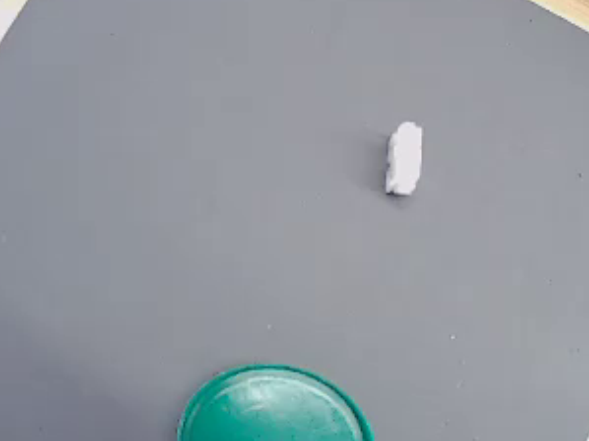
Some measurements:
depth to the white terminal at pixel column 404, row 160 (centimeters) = 23.6
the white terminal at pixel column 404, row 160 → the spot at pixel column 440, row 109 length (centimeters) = 4.2
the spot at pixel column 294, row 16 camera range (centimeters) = 27.1
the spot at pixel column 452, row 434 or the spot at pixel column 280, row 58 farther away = spot at pixel column 280, row 58
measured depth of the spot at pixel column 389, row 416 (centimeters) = 22.8
